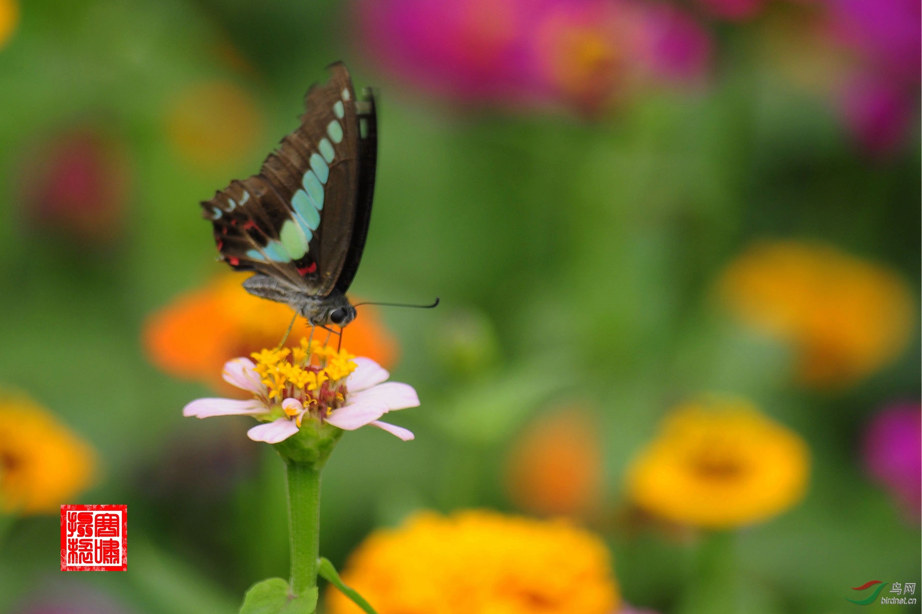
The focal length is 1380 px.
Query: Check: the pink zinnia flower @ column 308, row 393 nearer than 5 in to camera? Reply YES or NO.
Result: NO.
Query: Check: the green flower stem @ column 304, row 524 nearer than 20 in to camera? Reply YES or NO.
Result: YES.
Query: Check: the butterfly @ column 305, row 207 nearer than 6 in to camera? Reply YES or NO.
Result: NO.
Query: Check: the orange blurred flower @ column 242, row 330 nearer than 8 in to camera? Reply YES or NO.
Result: NO.
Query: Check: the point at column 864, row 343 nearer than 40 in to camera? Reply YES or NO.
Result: YES.
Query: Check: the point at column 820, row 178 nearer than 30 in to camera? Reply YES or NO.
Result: YES.
